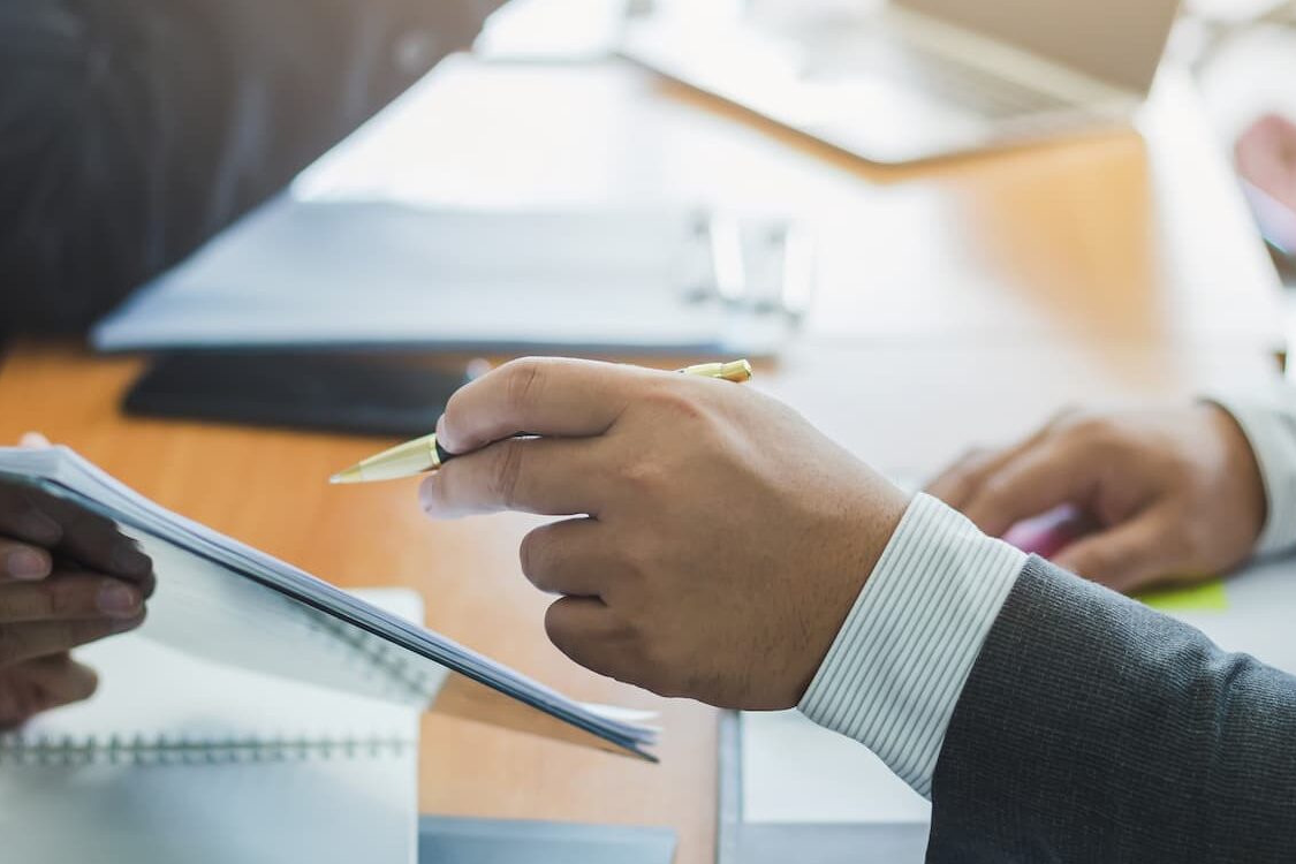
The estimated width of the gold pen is one centimetre.
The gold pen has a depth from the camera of seventy-four centimetres.
